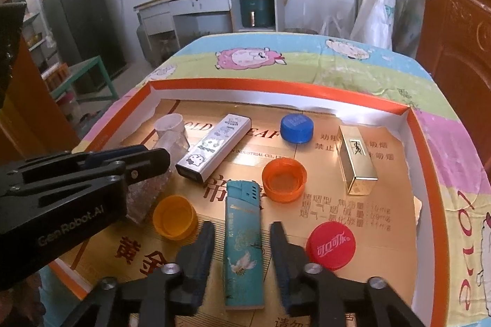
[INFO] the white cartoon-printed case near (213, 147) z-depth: 16.5 centimeters.
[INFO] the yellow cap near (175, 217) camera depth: 13.8 centimeters.
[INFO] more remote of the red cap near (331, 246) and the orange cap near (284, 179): The orange cap.
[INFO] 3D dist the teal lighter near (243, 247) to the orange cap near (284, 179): 5.7 centimeters.
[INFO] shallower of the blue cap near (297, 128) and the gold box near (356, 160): The gold box.
